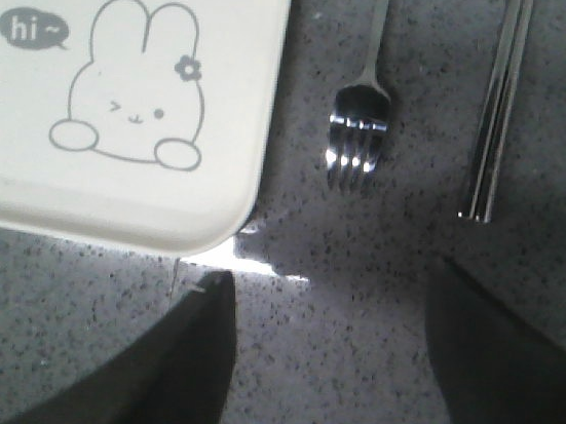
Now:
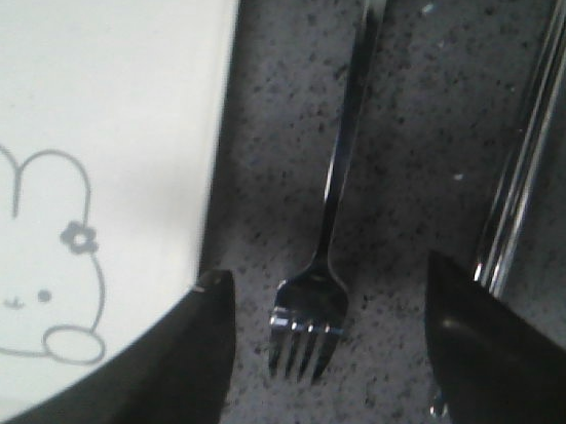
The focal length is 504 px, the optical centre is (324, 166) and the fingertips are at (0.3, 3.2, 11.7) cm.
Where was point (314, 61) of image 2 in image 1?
out of view
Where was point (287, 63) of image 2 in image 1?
out of view
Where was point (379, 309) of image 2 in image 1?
[413, 134]
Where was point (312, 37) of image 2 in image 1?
out of view
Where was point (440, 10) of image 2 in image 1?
out of view
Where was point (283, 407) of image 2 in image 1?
[337, 217]
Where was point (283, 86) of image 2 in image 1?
out of view
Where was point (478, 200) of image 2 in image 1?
[487, 44]
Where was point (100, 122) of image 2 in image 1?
out of view
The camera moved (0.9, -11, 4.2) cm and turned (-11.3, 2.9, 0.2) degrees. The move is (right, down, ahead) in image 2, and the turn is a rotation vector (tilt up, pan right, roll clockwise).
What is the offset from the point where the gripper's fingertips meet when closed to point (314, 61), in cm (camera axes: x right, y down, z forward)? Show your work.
Same point in image 1: out of view, so can't triangulate
Depth by eye ~ 16.3 cm
Right of the camera = (x - centre x) * depth / focal length = (314 - 324) * 16.3 / 504 = -0.3 cm
Down from the camera = (y - centre y) * depth / focal length = (61 - 166) * 16.3 / 504 = -3.4 cm
From the fingertips = (right, down, depth) - fingertips = (-0.3, -3.4, 16.3) - (0.3, 3.2, 11.7) = (-0.6, -6.6, 4.6) cm
Between the fingers? no
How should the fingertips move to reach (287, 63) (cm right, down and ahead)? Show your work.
Same point in image 1: out of view, so can't triangulate
Depth by eye ~ 16.2 cm
Right of the camera = (x - centre x) * depth / focal length = (287 - 324) * 16.2 / 504 = -1.2 cm
Down from the camera = (y - centre y) * depth / focal length = (63 - 166) * 16.2 / 504 = -3.3 cm
From the fingertips = (right, down, depth) - fingertips = (-1.2, -3.3, 16.2) - (0.3, 3.2, 11.7) = (-1.5, -6.5, 4.5) cm
Between the fingers? no
